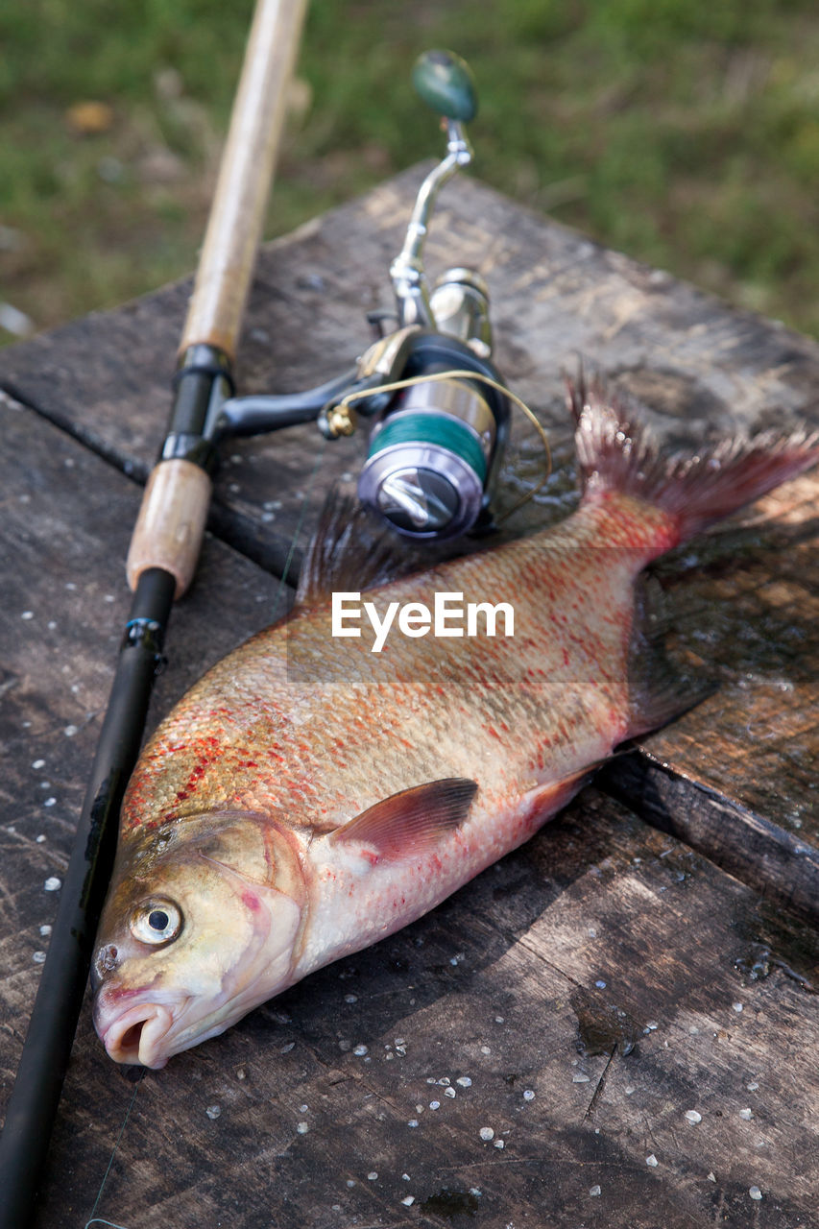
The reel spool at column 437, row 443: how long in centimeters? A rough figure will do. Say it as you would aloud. Five centimetres
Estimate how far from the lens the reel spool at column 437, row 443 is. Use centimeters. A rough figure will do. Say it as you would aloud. Forty-four centimetres
